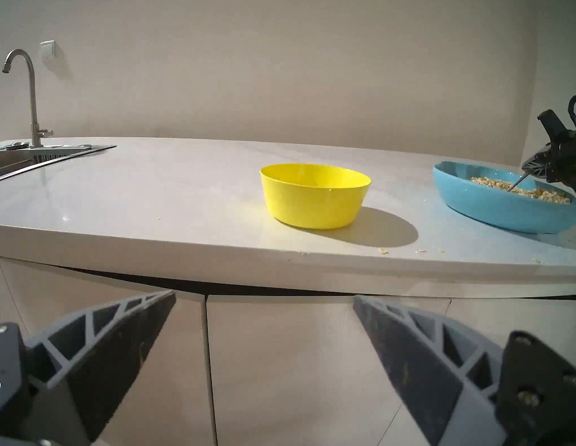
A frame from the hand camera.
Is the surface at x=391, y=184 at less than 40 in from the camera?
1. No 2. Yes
2. Yes
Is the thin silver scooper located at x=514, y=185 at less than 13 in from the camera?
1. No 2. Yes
1. No
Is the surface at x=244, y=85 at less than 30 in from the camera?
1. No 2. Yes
1. No
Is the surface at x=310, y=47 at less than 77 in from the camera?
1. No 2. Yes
2. Yes
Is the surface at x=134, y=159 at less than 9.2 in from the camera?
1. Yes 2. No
2. No
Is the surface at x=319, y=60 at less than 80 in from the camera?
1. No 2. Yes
2. Yes
